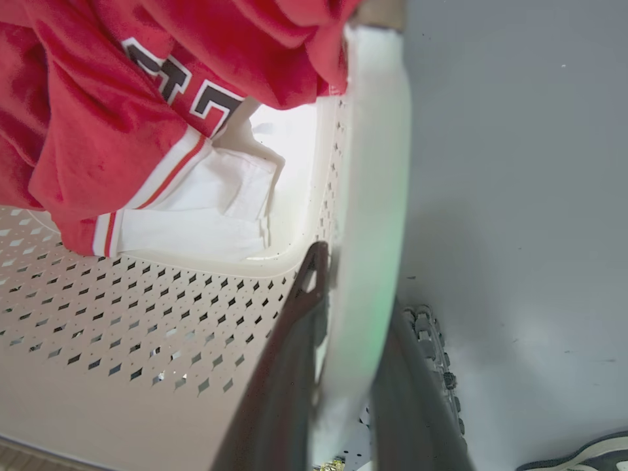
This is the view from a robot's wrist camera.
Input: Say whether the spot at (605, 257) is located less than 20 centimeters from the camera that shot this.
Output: Nope
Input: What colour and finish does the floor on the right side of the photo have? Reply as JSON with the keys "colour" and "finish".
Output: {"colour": "grey", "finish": "smooth"}
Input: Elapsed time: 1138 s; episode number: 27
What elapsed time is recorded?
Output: 1138 s
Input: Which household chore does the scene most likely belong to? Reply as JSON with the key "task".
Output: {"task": "handling laundry"}
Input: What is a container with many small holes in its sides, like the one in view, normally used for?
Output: Holding clothes or laundry
